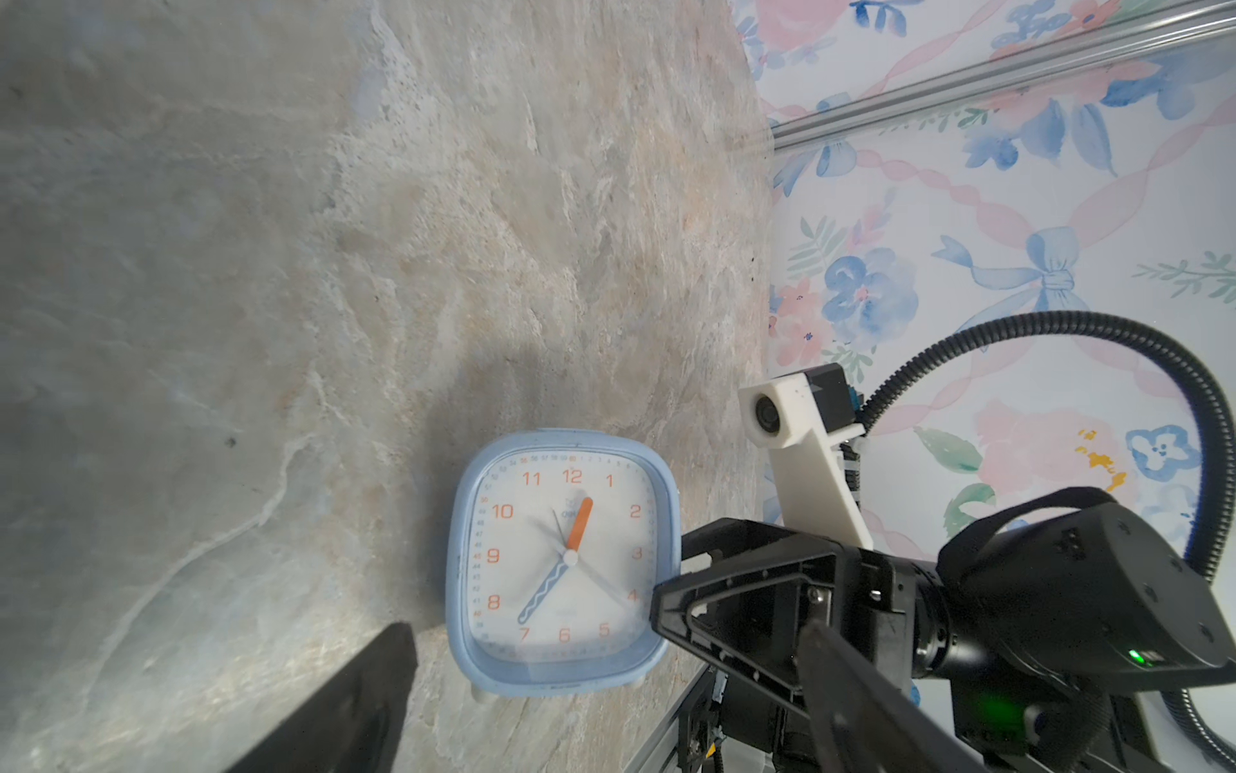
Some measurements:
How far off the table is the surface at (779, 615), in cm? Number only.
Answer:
12.2
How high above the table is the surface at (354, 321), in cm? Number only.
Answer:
0.0
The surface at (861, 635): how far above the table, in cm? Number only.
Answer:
15.1
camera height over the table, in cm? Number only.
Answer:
15.4
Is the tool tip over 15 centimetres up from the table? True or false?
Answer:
False.
